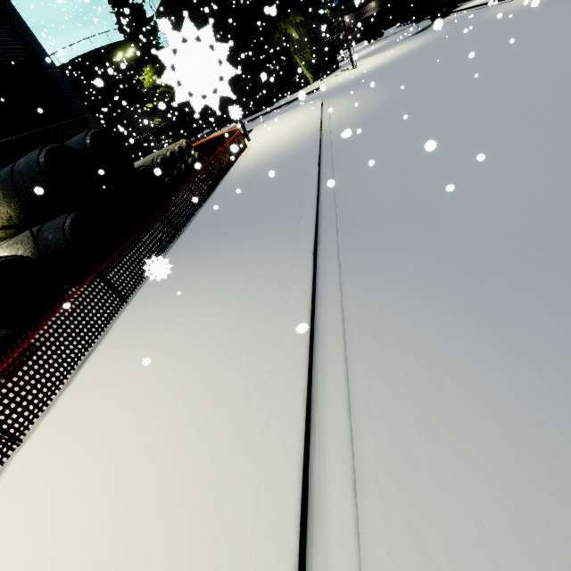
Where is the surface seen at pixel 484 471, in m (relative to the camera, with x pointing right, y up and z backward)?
(1.53, -1.43, -2.19)

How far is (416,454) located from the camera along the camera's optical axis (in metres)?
2.45

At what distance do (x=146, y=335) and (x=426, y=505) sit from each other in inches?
185

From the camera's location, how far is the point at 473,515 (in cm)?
204

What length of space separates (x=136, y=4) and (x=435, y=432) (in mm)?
45595

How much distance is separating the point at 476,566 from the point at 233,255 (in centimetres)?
555

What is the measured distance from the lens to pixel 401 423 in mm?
2670

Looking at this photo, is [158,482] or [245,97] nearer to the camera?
[158,482]

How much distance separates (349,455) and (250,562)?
1084 mm

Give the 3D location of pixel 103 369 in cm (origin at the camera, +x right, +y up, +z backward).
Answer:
(-307, -142, -480)

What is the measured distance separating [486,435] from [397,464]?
0.77 meters

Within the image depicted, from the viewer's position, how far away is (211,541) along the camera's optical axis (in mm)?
2312

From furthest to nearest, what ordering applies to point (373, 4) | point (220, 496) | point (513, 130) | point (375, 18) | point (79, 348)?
1. point (373, 4)
2. point (375, 18)
3. point (513, 130)
4. point (79, 348)
5. point (220, 496)

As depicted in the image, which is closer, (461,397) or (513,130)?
(461,397)

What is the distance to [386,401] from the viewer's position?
288cm

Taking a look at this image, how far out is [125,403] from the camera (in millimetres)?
3949

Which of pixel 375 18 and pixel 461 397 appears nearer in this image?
pixel 461 397

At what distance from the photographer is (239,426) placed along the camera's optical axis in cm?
301

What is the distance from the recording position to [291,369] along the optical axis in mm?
3238

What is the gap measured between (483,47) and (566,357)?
690 inches

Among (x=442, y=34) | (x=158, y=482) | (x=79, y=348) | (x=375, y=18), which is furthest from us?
(x=375, y=18)

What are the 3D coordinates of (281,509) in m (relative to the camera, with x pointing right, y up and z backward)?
(-0.03, -1.77, -2.25)

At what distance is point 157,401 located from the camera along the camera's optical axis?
3734 mm
